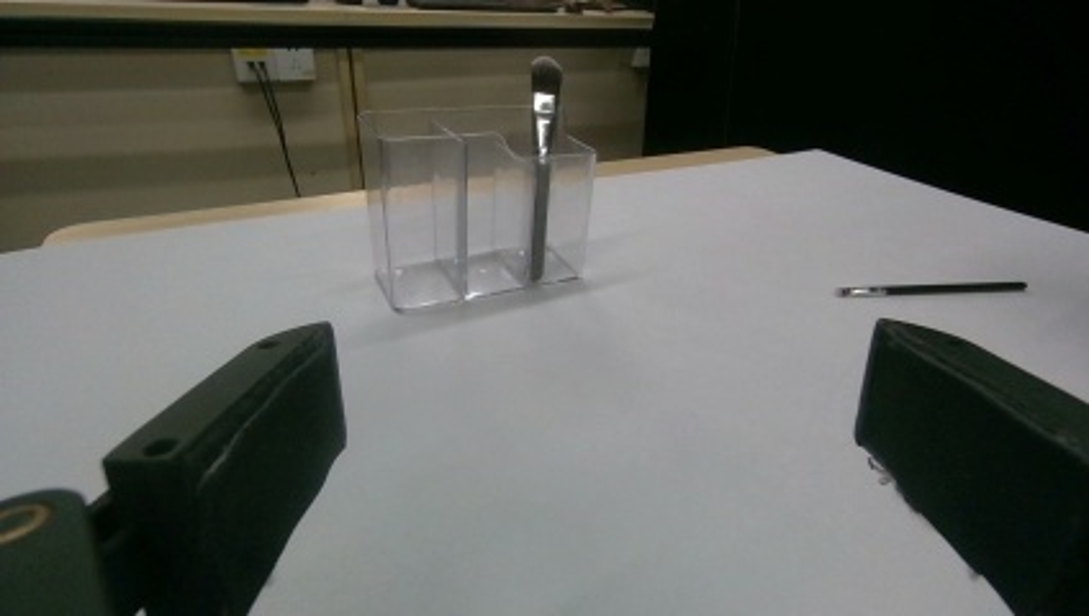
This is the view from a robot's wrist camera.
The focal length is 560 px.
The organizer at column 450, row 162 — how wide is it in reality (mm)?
Around 128 mm, I'd say.
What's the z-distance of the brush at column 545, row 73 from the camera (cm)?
The brush at column 545, row 73 sits about 35.0 cm away.
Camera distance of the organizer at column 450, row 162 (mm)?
The depth is 290 mm.
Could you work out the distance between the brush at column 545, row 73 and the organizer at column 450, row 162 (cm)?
Somewhere around 10.6 cm.
